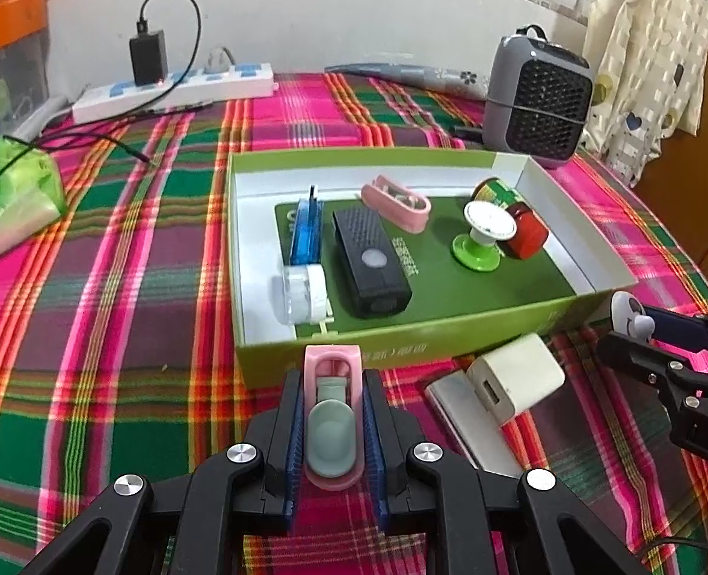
the spot at pixel (x=380, y=550) camera range (centimeters)	11.5
straight-line distance the spot at pixel (x=355, y=530) to the spot at pixel (x=246, y=370) (centimeters)	7.7
distance from camera to the spot at pixel (x=246, y=370) (centimeters)	14.0
Euclidean distance the spot at pixel (x=572, y=363) to the spot at pixel (x=589, y=502) (centimeters)	8.1
